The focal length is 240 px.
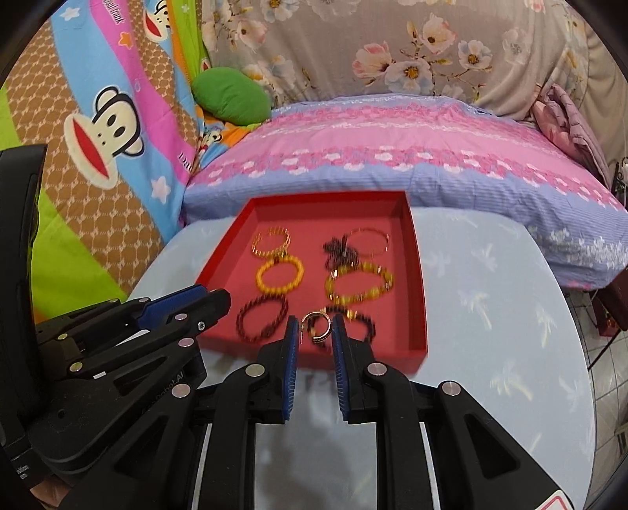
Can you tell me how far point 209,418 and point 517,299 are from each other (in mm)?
309

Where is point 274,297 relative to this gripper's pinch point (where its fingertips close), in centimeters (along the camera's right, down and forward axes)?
(-4.9, 0.2, 15.3)

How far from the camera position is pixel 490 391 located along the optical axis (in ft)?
0.510

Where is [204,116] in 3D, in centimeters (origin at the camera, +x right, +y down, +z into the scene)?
(-40.3, -53.6, 70.0)

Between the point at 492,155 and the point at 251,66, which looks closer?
the point at 492,155

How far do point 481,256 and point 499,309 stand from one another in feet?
0.275

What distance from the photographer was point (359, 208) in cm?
34.9

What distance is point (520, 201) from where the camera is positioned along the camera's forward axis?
12.44 inches

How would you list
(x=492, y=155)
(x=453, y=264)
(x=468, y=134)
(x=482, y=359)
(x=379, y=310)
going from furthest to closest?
(x=468, y=134) > (x=492, y=155) > (x=453, y=264) > (x=379, y=310) > (x=482, y=359)

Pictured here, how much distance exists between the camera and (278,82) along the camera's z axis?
0.883 metres

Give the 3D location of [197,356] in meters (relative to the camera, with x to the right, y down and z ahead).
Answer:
(-0.049, 0.038, 0.087)

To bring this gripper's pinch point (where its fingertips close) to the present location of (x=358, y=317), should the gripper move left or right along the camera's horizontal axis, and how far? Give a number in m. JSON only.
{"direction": "right", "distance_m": 0.043}

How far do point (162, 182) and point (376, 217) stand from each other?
1.428 feet

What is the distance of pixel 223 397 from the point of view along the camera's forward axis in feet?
0.206

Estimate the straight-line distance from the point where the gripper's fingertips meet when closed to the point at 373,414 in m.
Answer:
0.067

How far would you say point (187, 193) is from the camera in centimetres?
48.6

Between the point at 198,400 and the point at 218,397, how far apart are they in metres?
0.011

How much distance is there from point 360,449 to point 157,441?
0.168 meters

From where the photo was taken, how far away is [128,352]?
69mm

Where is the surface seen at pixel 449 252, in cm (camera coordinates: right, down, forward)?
(17.3, -1.6, 28.2)

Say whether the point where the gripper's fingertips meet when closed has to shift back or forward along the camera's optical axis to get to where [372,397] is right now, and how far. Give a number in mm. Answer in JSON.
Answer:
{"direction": "back", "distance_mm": 60}

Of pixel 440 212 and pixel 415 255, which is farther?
pixel 440 212

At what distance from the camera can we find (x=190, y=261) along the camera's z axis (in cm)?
36.8

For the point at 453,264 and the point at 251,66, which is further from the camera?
the point at 251,66

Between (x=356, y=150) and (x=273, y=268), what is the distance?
33.1 centimetres

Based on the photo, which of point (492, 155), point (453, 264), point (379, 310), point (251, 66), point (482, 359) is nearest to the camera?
point (482, 359)

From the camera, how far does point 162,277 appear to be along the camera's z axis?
1.152 ft
